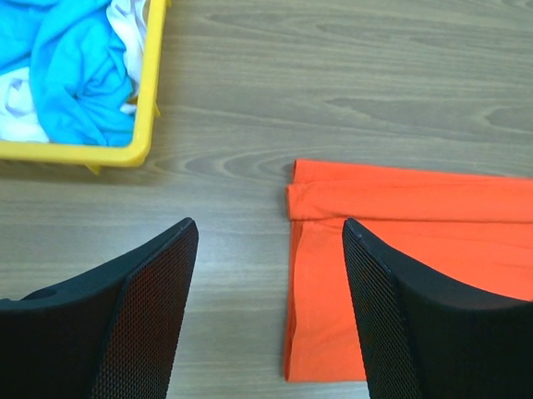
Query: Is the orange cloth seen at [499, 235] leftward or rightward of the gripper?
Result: Right
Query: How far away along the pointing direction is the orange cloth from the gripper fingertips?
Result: Roughly 11.5 cm
